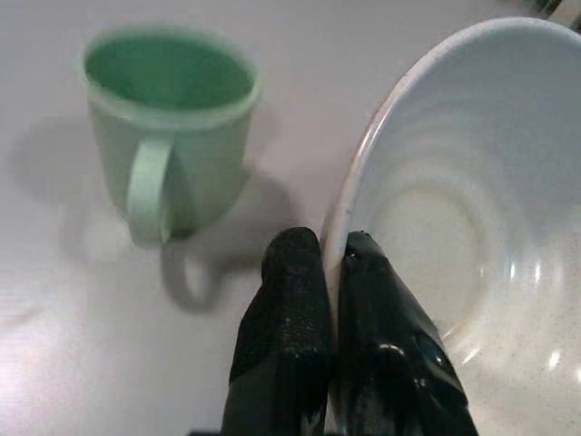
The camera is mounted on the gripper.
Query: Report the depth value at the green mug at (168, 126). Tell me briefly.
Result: The depth at the green mug at (168, 126) is 6.6 inches.
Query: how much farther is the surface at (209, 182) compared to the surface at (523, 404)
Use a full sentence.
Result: The extra depth of the surface at (209, 182) over the surface at (523, 404) is 2.5 inches.
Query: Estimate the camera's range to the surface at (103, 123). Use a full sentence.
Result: The z-distance from the camera to the surface at (103, 123) is 6.9 inches.
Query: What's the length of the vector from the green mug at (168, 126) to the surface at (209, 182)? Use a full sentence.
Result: As the crow flies, the green mug at (168, 126) to the surface at (209, 182) is 1.9 inches.
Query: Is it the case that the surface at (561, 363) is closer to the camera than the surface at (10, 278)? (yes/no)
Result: yes
